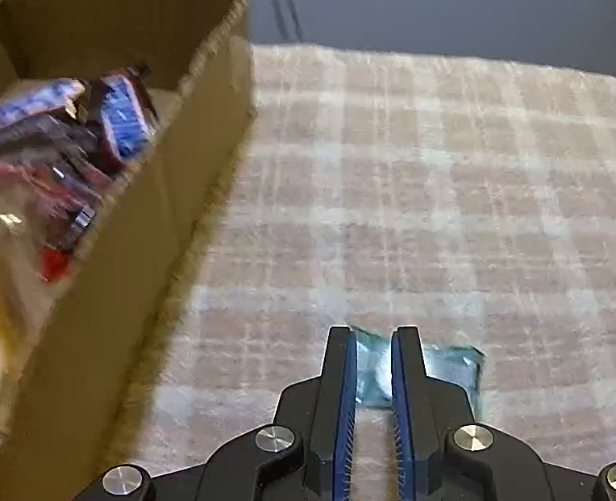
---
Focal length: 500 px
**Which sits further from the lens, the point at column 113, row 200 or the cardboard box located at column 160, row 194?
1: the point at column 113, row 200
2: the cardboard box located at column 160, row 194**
2

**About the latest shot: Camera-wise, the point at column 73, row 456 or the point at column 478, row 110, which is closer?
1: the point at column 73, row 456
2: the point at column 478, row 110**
1

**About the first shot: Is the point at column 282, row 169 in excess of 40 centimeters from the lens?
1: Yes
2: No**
2

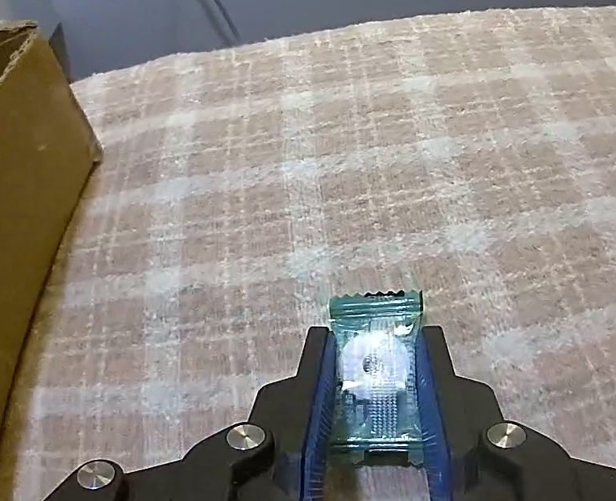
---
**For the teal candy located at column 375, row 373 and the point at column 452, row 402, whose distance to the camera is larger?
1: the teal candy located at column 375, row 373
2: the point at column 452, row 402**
1

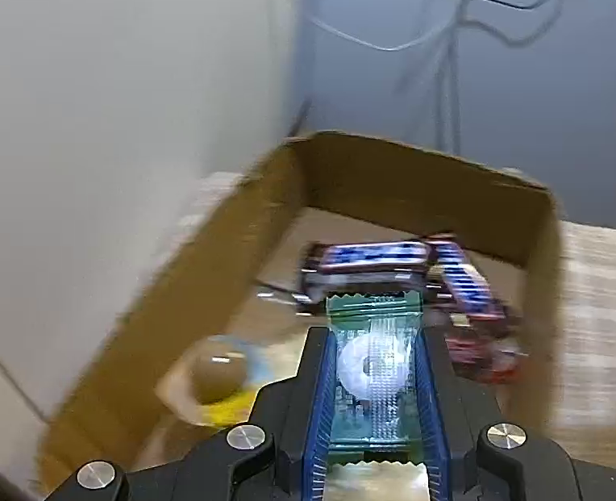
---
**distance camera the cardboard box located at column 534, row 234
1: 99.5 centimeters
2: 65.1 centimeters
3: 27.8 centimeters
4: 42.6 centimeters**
3

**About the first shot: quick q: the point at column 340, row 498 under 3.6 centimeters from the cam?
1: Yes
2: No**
2

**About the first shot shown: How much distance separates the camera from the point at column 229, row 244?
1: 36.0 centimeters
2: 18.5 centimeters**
2

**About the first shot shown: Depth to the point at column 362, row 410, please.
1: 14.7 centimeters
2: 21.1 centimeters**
1

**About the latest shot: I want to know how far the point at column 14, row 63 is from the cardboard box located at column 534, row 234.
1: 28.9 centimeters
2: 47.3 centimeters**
1

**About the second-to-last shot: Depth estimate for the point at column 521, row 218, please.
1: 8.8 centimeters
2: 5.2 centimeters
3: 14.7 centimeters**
3

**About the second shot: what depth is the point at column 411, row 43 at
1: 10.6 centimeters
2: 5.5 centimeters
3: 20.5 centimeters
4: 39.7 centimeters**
3

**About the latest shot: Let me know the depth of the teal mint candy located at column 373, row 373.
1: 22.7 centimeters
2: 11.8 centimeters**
2

